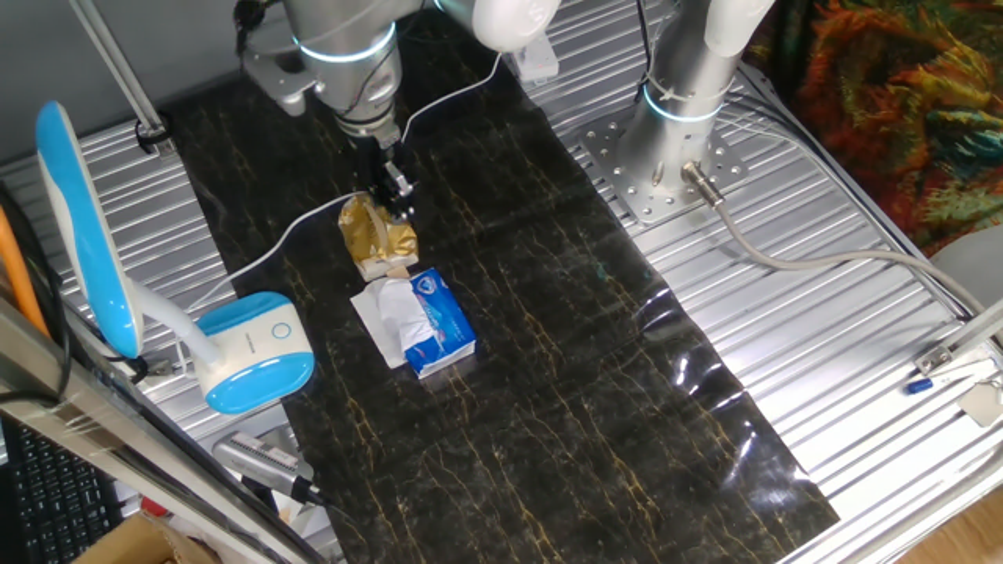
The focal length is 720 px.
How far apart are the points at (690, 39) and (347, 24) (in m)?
0.515
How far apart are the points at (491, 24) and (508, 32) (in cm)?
2.0
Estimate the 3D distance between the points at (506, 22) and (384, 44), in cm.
14.2
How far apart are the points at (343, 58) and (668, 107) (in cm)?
55.7
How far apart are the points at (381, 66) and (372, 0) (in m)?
0.080
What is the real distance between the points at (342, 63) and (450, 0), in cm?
13.1
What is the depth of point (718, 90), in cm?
104.7
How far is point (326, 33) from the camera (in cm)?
66.2
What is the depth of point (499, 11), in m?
0.620
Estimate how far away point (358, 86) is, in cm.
72.5
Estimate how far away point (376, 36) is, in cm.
68.8
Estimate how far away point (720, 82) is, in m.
1.031
